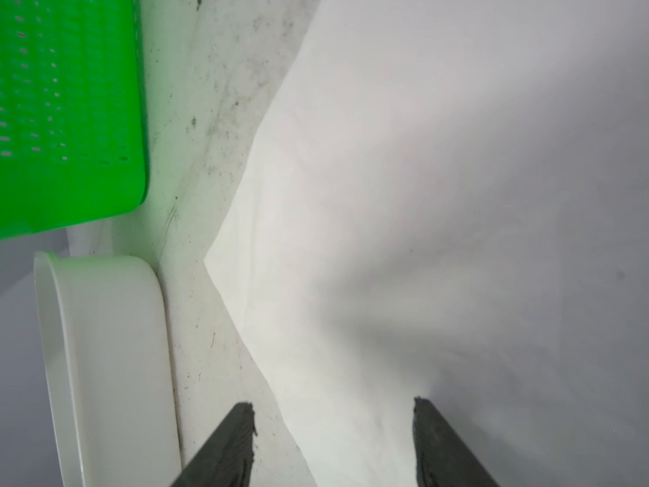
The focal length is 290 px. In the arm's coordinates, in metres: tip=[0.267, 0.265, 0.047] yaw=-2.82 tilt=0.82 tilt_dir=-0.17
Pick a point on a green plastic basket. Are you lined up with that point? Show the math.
Green plastic basket: pixel (37, 60)
Spot straight below the gripper: (372, 381)
Error right in the image: about -0.182 m
Error up in the image: about 0.142 m
Image right, in the arm's axes = (cos(yaw), sin(yaw)) = (cos(-2.82), sin(-2.82)) = (-0.949, -0.316)
Image up, in the arm's axes = (-sin(yaw), cos(yaw)) = (0.316, -0.949)
Move = error right * image right + error up * image up = -0.182 * (-0.949, -0.316) + 0.142 * (0.316, -0.949) = (0.218, -0.077) m
Target = tip + move = (0.267, 0.265) + (0.218, -0.077) = (0.485, 0.188) m
Length of the move = sqrt(0.218^2 + (-0.077)^2) = 0.231 m
Lined up (within 0.02 m)? 0.231 >= 0.02, so no
